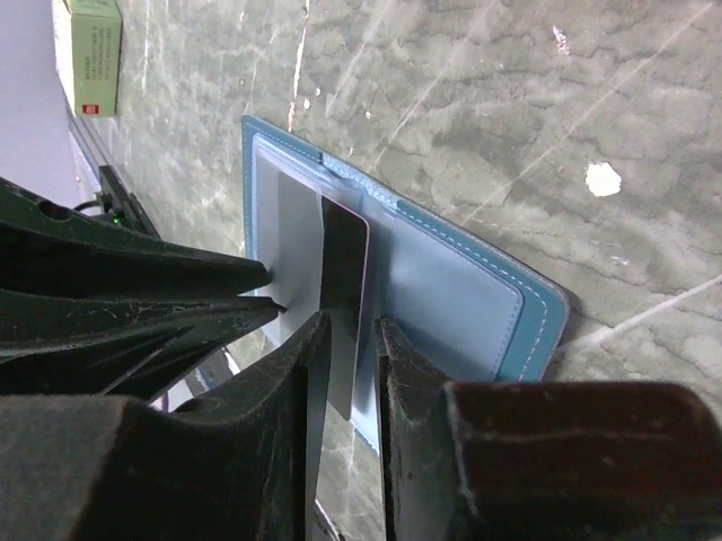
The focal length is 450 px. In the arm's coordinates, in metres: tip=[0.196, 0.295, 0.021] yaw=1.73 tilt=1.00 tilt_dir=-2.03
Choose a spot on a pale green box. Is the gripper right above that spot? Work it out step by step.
Pale green box: pixel (86, 25)
Going straight down, the gripper lands at: (361, 316)
Gap right in the image: about -0.293 m
Gap up in the image: about 0.116 m
Image right, in the arm's axes = (cos(yaw), sin(yaw)) = (cos(1.73), sin(1.73)) = (-0.159, 0.987)
Image up, in the arm's axes = (-sin(yaw), cos(yaw)) = (-0.987, -0.159)
Move = gap right * image right + gap up * image up = -0.293 * (-0.159, 0.987) + 0.116 * (-0.987, -0.159) = (-0.068, -0.308) m
Target = tip + move = (0.196, 0.295) + (-0.068, -0.308) = (0.128, -0.013) m
Distance to move = sqrt((-0.068)^2 + (-0.308)^2) = 0.315 m
Lined up (within 0.02 m)? 0.315 >= 0.02, so no
